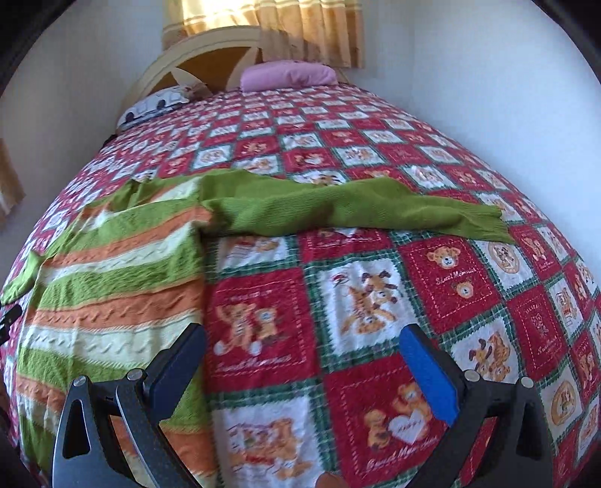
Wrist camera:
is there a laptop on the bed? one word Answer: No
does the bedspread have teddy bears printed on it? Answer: Yes, there are teddy bears in many of its squares.
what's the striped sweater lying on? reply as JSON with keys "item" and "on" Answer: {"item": "striped sweater", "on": "bed"}
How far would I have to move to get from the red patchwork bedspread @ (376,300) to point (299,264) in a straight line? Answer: ~73 mm
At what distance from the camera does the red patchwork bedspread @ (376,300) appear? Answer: ~176 mm
